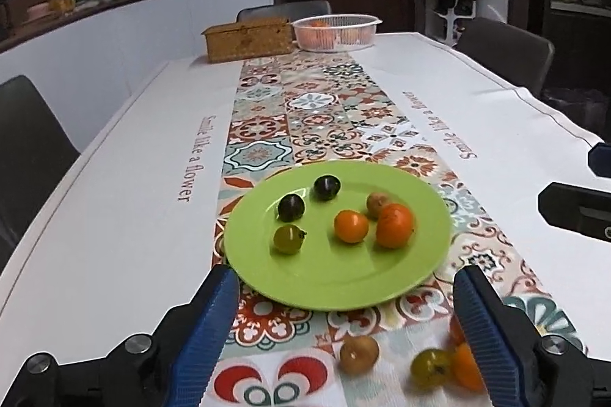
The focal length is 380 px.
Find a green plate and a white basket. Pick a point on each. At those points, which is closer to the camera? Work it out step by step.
Green plate: at (331, 275), depth: about 31.9 cm
White basket: at (324, 32), depth: about 100.3 cm
Depths: 31.9 < 100.3
Closer to the camera: green plate
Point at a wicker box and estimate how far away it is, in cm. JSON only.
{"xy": [253, 38], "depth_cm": 101.2}
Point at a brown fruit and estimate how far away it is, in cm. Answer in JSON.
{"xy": [358, 352], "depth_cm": 23.3}
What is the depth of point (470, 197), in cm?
41.6
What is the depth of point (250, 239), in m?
0.351
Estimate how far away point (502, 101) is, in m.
0.673
